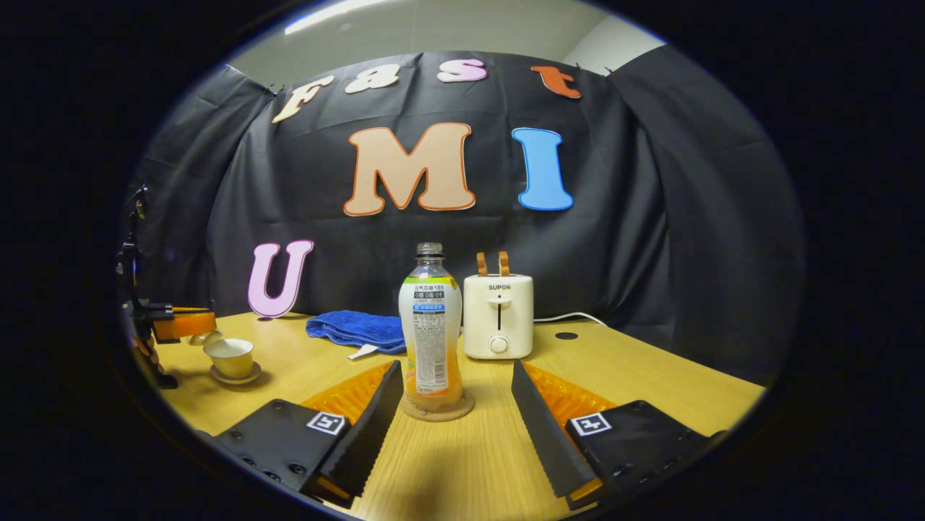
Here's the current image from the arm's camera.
How wide does the hand have to open to take the bottle? -> 59 millimetres.
What's the camera depth reading for the bottle? -> 217 millimetres.
